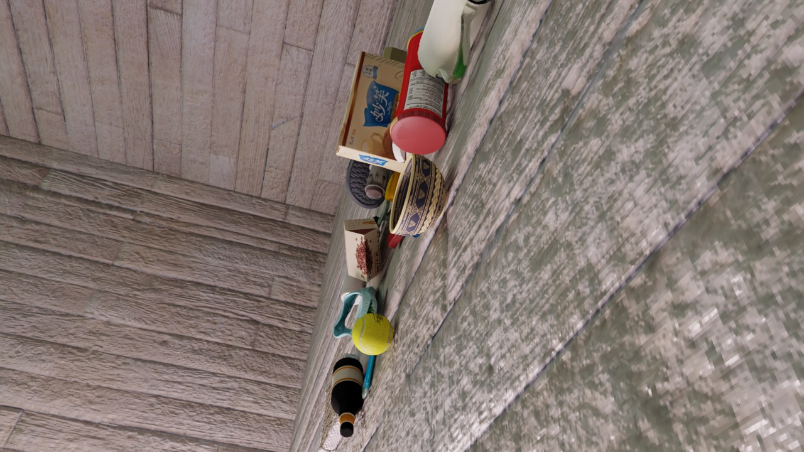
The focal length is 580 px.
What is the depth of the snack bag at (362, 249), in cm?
122.3
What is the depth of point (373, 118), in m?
1.10
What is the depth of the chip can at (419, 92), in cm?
93.3
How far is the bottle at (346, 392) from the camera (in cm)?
104.1
